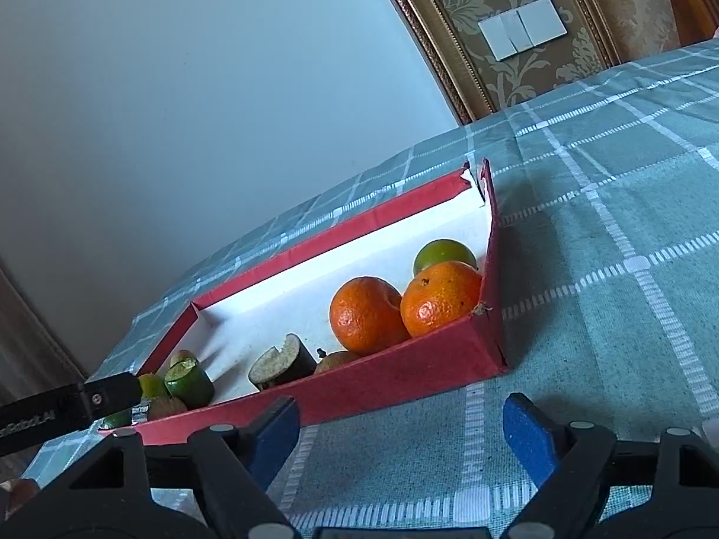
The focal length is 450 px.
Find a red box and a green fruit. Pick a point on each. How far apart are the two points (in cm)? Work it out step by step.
Red box: at (236, 319), depth ≈ 39.8 cm
Green fruit: at (441, 247), depth ≈ 24.0 cm
Gap across the image ≈ 18.3 cm
Depth gap = 39.8 - 24.0 = 15.8 cm
Distance = sqrt(gap across the image^2 + depth gap^2) = sqrt(18.3^2 + 15.8^2) = 24.2 cm
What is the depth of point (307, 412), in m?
0.205
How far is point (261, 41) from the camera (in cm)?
75.7
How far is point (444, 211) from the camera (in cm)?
33.5
